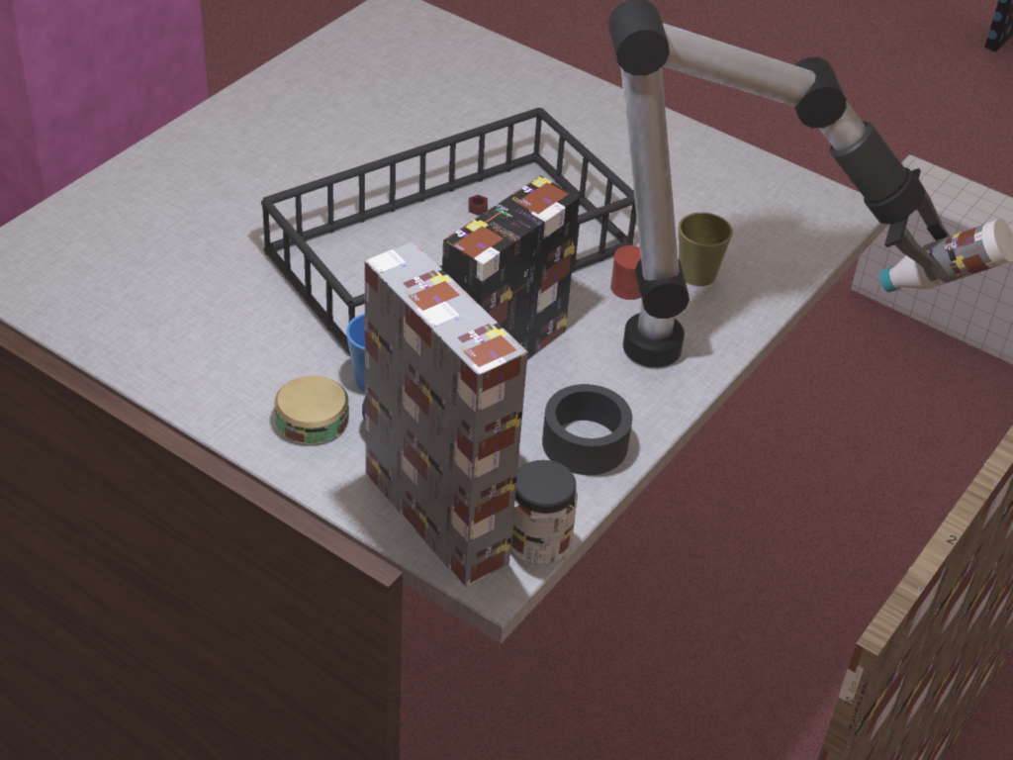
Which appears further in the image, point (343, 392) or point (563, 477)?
point (343, 392)

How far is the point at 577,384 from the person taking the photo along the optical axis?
1.896 metres

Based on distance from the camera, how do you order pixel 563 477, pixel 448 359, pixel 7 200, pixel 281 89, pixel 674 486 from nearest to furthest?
pixel 448 359, pixel 563 477, pixel 281 89, pixel 674 486, pixel 7 200

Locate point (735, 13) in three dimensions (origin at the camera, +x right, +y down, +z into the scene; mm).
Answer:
(556, -889, 3959)

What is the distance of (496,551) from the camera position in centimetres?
172.4

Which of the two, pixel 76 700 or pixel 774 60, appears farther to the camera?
pixel 76 700

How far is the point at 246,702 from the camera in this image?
5.511 ft

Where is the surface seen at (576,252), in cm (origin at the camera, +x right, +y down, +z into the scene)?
(9.0, -16.3, 209.5)

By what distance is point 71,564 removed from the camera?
1.755m

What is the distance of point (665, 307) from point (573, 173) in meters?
0.408

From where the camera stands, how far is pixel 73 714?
6.575 ft

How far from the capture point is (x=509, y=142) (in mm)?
2232

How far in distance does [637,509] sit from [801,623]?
342 mm

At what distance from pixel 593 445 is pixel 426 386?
0.281 meters

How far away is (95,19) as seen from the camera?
113.52 inches

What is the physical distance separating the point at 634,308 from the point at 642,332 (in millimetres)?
97

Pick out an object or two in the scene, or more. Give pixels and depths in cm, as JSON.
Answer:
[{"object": "can", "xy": [312, 409], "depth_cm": 186.1}, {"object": "cylinder", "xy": [625, 273], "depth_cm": 205.6}]

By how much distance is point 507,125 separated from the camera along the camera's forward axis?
2205mm
